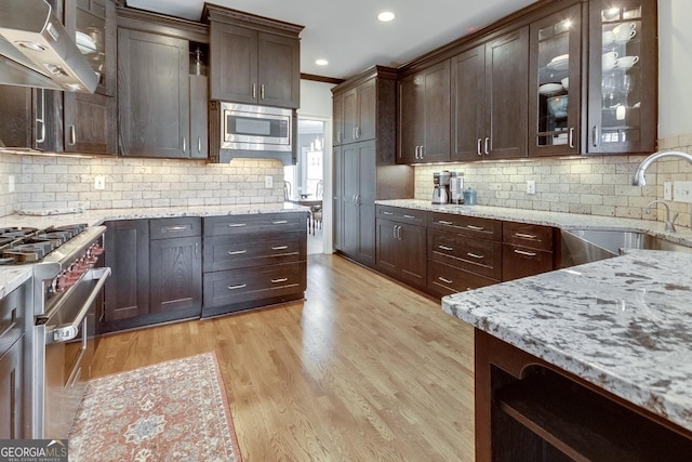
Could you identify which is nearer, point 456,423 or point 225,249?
point 456,423

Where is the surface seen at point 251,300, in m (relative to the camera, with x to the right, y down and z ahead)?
(-0.83, 0.61, 3.37)

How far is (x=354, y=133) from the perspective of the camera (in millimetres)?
5109

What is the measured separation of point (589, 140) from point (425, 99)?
195 centimetres

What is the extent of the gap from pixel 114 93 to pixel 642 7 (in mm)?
3832

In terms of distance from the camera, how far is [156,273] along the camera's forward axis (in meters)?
2.96

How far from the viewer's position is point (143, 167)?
3.38 m

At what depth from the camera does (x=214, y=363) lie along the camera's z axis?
8.03 ft

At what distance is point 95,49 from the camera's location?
2834 mm

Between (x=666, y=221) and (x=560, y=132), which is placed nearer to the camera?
(x=666, y=221)

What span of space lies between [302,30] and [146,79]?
1.51m

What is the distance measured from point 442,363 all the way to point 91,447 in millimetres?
1895

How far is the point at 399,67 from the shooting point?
15.3ft

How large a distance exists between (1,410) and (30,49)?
1.22 meters

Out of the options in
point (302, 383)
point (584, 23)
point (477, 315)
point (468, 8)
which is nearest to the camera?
point (477, 315)

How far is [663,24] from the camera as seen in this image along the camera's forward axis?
2.46 metres

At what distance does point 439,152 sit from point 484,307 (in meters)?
3.54

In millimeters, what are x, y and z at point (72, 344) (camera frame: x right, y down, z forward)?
(-1219, 507, 1706)

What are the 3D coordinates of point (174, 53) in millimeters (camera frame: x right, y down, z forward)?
(-1455, -1505, 3244)

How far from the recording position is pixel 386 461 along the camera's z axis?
5.21ft

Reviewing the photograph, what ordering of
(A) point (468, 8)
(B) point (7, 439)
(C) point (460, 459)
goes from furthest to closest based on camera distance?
(A) point (468, 8)
(C) point (460, 459)
(B) point (7, 439)

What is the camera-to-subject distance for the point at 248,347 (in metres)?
2.68

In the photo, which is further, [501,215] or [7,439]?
[501,215]
